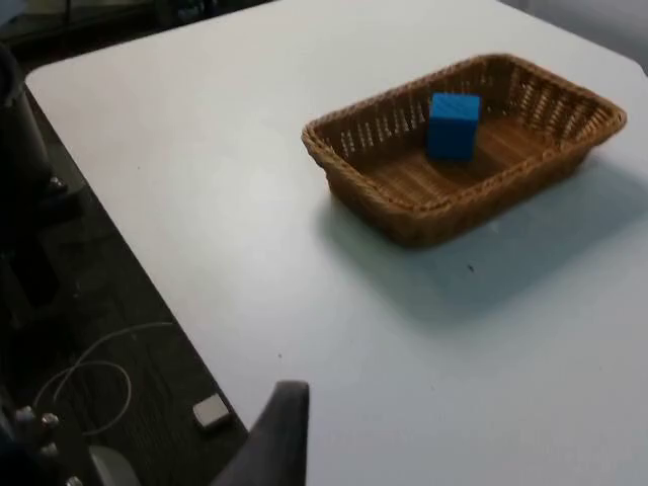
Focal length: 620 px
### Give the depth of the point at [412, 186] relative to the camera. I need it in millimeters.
641

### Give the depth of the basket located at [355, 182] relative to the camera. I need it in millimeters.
554

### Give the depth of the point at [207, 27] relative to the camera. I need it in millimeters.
940

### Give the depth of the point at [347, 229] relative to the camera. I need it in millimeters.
605

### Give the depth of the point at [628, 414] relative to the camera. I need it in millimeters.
453

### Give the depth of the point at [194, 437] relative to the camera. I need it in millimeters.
1265

